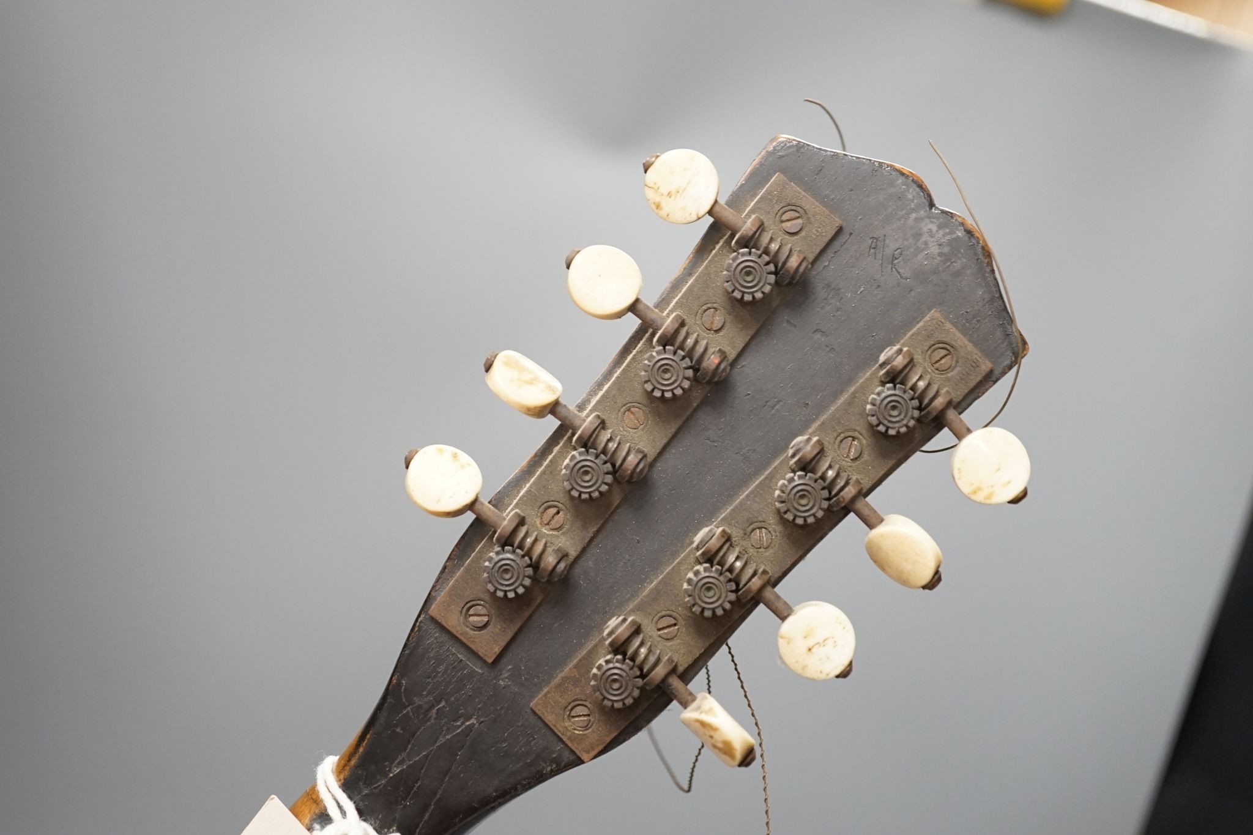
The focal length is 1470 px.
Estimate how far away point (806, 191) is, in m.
0.355
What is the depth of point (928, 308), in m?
0.349
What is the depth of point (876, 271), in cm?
35.3
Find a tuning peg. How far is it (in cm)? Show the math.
Location: (459, 496)
Opposite edges: (410, 449), (546, 581)
Apparent size = sqrt((546 - 410)^2 + (581 - 449)^2) = 190 px
Actual size: about 4.6 cm
Distance = focal length * actual size / apparent size = 1470 * 4.6 / 190 = 35.6 cm
